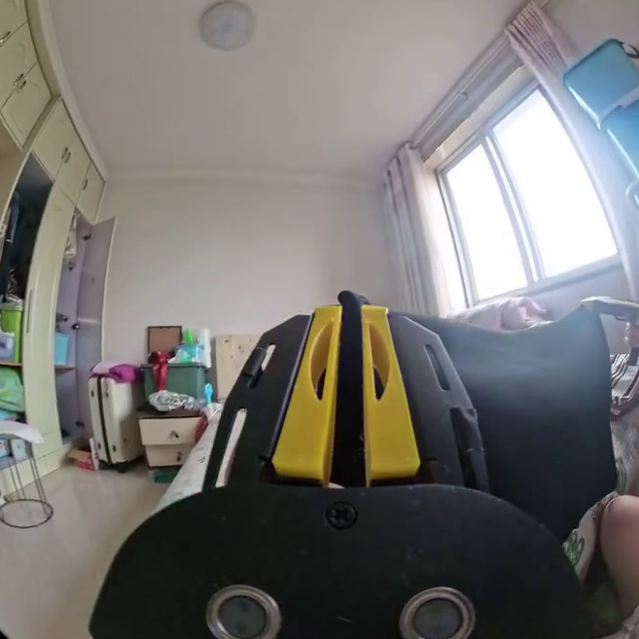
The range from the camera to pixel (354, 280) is 312.2 cm.
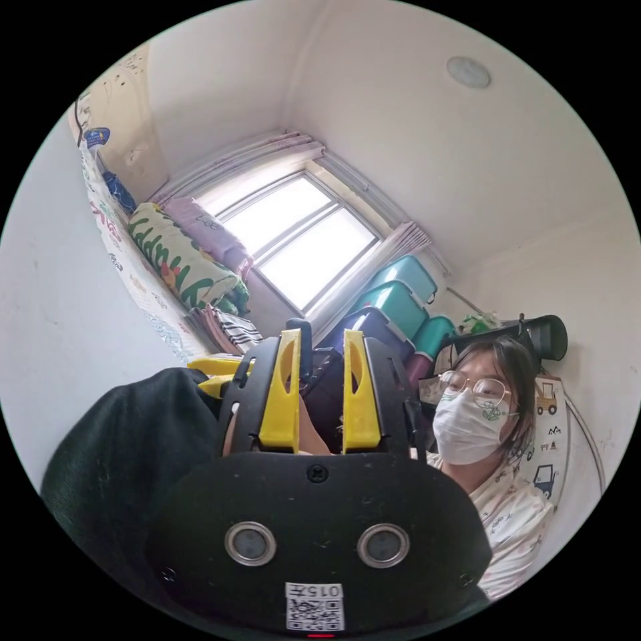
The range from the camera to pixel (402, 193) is 192.3 cm.
